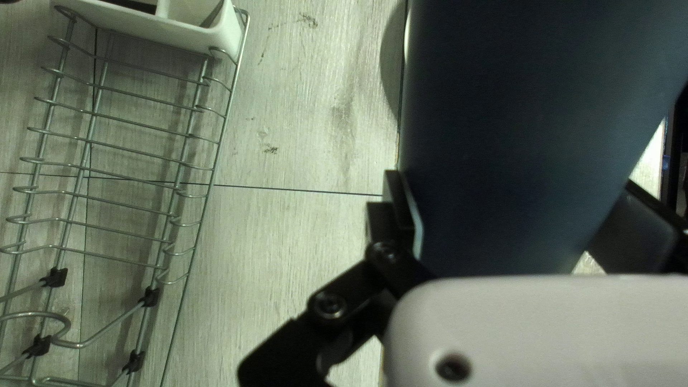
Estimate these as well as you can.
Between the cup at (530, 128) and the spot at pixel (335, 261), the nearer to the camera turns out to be the cup at (530, 128).
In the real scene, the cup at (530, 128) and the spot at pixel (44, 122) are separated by 0.443 m, point to point.
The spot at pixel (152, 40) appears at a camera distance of 0.378 m.
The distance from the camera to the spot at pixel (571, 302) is 0.075 m.
